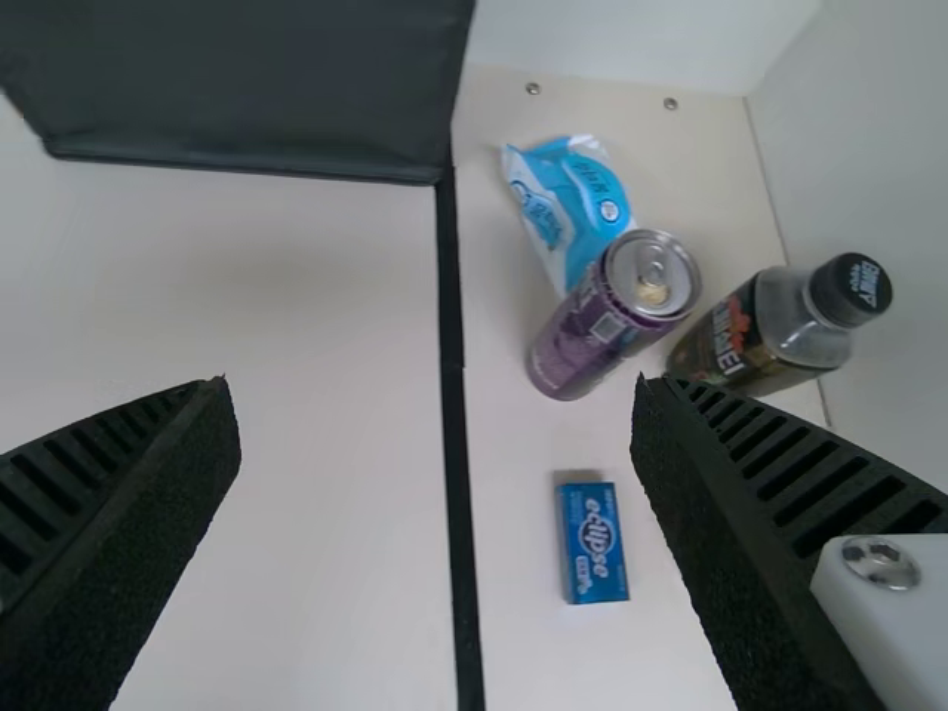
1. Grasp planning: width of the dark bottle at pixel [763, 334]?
about 7.3 cm
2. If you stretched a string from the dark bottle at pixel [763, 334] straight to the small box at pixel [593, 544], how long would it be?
about 17.1 cm
